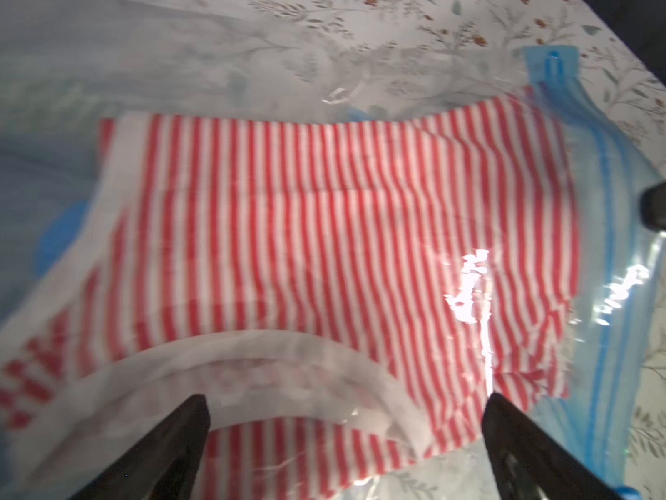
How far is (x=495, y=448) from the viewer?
0.282ft

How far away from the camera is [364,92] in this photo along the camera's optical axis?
0.25 meters

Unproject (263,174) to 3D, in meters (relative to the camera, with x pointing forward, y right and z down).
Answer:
(0.169, -0.041, -0.042)

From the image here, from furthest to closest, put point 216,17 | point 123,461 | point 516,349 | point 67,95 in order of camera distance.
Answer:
point 216,17 > point 67,95 > point 516,349 > point 123,461

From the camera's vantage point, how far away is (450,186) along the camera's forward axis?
165mm

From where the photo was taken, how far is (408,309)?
15.9cm

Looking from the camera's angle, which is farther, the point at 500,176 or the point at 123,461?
the point at 500,176

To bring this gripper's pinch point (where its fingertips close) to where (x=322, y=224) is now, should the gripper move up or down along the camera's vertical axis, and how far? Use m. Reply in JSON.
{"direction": "up", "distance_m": 0.064}

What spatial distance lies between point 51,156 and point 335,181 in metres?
0.19

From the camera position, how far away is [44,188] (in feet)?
0.59

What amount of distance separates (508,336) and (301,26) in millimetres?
300

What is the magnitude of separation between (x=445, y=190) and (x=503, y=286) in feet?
0.21

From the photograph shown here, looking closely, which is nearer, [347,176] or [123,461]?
[123,461]

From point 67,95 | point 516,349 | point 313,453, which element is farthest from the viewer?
point 67,95

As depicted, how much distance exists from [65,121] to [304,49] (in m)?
0.19

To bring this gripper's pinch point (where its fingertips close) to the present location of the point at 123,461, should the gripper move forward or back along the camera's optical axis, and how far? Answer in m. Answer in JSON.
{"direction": "back", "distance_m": 0.027}

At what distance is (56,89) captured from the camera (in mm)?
205

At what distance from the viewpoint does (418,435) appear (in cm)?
14.9

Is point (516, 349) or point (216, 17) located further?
point (216, 17)

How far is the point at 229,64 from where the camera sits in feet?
0.78

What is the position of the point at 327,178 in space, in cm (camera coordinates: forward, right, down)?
(17.0, -0.3, -4.1)

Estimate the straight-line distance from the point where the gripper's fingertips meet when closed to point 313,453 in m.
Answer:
0.07

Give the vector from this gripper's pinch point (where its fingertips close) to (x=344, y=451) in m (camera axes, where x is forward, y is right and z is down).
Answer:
(0.053, 0.002, 0.049)

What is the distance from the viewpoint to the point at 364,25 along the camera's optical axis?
0.921 ft

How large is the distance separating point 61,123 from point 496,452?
297 mm

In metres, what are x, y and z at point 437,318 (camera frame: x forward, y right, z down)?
(0.160, 0.061, 0.037)

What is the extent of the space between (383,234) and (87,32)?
274 millimetres
